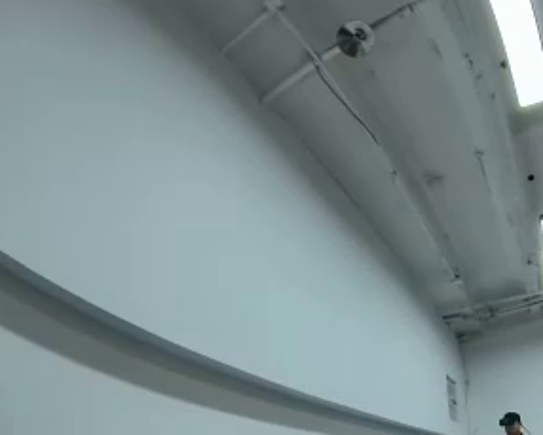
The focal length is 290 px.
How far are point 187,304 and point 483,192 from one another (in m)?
2.56

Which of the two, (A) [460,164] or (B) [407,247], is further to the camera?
(B) [407,247]

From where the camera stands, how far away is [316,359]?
1.41 meters

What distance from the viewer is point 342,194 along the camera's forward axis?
2422 millimetres

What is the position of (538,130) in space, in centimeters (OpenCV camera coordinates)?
(203.7, -93.0, 178.3)

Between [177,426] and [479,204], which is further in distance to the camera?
[479,204]

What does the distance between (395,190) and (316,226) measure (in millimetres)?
848

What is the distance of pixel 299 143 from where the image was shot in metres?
2.22

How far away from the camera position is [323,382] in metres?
1.36

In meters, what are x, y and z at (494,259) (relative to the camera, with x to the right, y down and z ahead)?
(2.500, 0.330, 2.631)

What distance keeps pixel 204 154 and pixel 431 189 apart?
1929 millimetres

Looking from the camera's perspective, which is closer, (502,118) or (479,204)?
(502,118)

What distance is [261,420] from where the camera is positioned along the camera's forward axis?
1.18 m

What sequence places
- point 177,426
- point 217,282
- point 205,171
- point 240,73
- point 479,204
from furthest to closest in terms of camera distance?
point 479,204 → point 240,73 → point 205,171 → point 217,282 → point 177,426

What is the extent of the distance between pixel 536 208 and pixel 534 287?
1177mm

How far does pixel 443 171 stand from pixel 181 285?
7.269 ft

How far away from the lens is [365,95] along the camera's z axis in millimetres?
2123

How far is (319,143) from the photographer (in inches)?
87.84

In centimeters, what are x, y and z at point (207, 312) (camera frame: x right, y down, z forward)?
(-26.7, 35.9, 116.2)

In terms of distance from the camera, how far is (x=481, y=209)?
2.34 meters

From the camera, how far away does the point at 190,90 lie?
1.64 meters

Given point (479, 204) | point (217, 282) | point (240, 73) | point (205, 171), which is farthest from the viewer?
point (479, 204)

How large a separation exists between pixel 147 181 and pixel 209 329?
2.084 ft
